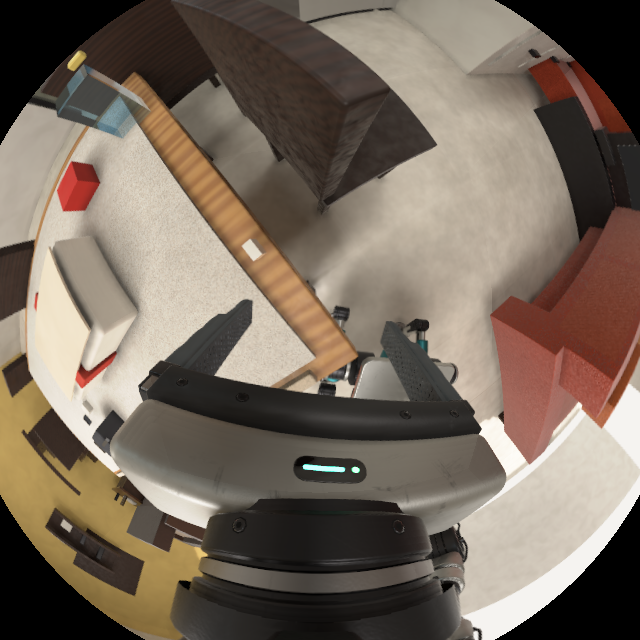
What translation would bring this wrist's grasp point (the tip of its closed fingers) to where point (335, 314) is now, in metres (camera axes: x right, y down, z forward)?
(0.068, -0.025, 0.731)

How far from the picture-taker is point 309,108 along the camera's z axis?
0.15m

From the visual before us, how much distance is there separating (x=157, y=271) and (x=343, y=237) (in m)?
0.88

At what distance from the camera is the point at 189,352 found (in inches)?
3.98

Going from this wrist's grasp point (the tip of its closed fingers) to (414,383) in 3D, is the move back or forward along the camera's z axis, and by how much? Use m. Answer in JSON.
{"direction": "back", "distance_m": 0.077}

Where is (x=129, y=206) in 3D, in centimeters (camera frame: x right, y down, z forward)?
(-40.7, -24.3, 29.8)

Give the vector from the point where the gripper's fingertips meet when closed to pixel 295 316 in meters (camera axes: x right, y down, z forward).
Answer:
(-0.045, -0.008, 0.207)

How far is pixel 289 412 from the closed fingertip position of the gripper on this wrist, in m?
0.14

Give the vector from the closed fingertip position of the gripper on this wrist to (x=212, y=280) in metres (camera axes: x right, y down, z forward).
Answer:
(-0.199, -0.075, 0.163)

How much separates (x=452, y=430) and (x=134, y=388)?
2.405ft

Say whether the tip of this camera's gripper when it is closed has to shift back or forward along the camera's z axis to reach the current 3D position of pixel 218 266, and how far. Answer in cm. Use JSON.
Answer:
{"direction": "forward", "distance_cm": 15.4}

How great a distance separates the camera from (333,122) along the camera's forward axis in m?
0.14

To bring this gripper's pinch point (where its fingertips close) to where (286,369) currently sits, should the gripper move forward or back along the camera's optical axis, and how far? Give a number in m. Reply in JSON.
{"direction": "forward", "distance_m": 0.235}

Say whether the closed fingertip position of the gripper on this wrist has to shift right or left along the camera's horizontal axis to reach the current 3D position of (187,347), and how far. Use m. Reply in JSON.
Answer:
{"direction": "left", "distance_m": 0.072}

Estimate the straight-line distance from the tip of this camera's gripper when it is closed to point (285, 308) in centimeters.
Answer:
21.2

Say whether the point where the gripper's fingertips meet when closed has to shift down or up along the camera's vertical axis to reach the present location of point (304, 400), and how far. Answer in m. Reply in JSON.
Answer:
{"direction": "down", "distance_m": 0.026}

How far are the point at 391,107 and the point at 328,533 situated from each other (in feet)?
2.73

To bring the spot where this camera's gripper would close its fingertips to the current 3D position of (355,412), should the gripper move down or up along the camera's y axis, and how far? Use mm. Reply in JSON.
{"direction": "down", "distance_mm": 30}

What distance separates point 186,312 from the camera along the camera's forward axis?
390mm

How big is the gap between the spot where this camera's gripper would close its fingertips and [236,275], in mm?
235
